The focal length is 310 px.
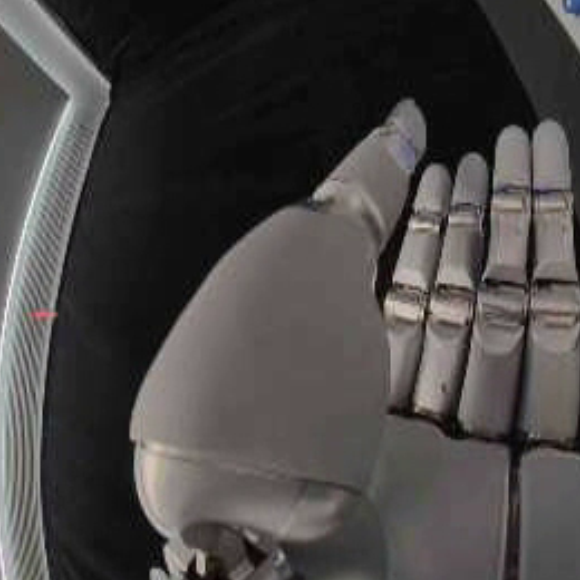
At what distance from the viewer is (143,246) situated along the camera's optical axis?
1132 mm

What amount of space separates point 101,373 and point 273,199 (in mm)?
911

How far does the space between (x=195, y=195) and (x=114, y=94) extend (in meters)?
1.239

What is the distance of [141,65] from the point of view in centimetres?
155.6

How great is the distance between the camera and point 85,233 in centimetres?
140.7

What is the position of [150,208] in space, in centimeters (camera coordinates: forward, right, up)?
(116.0, -57.1, 24.6)

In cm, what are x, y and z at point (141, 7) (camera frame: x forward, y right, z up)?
(140.3, -96.2, 128.7)

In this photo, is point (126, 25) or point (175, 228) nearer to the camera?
point (175, 228)

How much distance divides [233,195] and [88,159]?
1.269m

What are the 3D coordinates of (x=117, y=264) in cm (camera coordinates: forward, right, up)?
(120.2, -74.0, 6.7)

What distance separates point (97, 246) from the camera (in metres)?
1.320

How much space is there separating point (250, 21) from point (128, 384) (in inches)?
51.02

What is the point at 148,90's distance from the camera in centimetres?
142.3

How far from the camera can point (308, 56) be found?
3.074 ft

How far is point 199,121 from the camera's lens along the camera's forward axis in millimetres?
1130

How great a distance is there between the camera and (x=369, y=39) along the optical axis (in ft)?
2.750

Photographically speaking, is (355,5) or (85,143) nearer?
(355,5)

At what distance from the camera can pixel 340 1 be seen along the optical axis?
0.933 m

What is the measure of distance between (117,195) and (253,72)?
31.58 inches

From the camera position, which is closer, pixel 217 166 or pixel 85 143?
pixel 217 166

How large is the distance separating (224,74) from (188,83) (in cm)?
22.7
